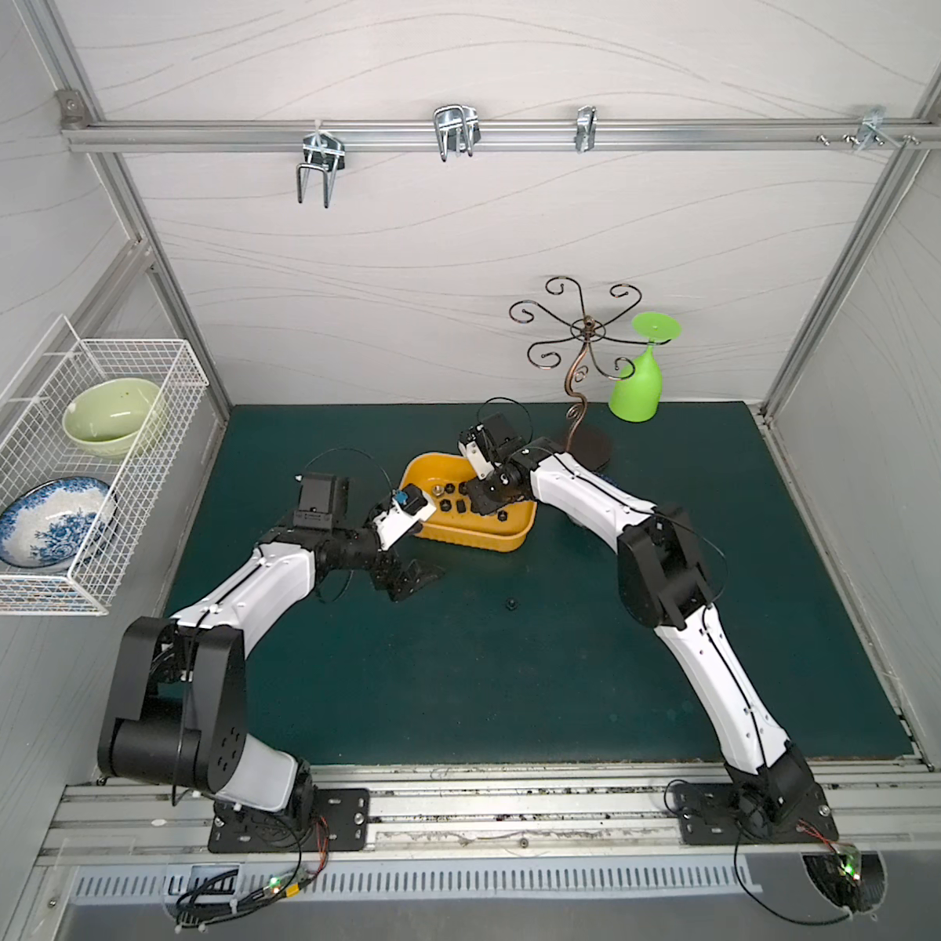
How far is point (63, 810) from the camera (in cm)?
76.5
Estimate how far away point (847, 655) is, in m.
0.931
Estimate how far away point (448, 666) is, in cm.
88.4
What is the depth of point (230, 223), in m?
0.937
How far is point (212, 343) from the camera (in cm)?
113.1
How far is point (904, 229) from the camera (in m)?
0.903
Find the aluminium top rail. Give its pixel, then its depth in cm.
(76, 133), 78.2 cm
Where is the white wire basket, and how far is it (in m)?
(43, 506), 0.649 m
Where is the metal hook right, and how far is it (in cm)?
(874, 127), 78.0 cm
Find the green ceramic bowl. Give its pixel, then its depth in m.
(106, 418), 0.731 m
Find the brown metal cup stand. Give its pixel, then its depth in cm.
(589, 332), 90.3 cm
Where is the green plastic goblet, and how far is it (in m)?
(637, 397), 0.956 m
